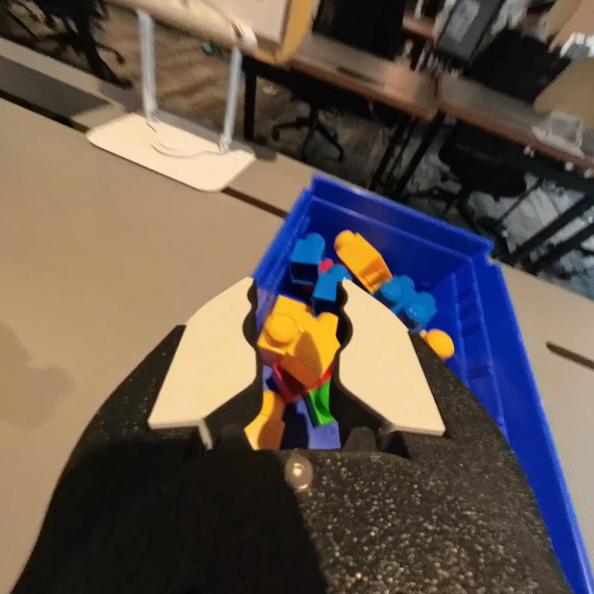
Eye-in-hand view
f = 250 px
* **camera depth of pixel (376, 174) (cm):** 179
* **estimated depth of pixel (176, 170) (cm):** 39
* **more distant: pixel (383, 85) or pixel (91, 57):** pixel (91, 57)
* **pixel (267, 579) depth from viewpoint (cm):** 4
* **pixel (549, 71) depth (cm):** 152
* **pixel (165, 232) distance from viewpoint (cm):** 32
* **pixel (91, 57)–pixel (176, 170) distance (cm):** 257
